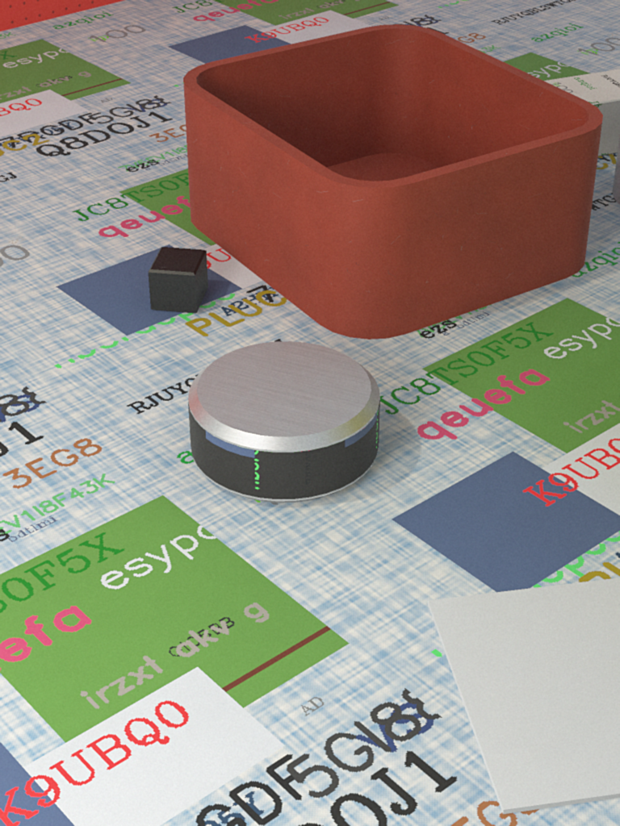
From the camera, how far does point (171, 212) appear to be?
841 mm

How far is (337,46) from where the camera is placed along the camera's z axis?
2.778 ft

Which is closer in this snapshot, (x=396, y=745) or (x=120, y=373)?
(x=396, y=745)

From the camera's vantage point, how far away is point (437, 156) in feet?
2.898

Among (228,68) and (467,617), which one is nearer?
(467,617)

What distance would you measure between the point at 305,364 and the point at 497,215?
0.152 meters

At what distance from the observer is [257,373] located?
62.9cm

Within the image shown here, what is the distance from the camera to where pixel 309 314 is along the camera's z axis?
73.8cm

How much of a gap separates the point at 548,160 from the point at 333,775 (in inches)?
14.45

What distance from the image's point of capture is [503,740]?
49.3 cm

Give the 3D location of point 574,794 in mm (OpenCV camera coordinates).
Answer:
(89, 129, 473)

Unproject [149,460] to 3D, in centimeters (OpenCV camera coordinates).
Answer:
(-7.2, 2.2, 63.3)

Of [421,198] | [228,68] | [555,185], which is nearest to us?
[421,198]

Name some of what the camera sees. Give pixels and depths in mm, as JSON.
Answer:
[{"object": "block", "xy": [178, 280], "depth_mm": 731}]

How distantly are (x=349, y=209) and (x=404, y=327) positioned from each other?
0.074 metres

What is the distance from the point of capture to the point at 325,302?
72.1 cm

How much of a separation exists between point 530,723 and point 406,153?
1.609ft

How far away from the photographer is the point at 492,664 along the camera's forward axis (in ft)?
1.718
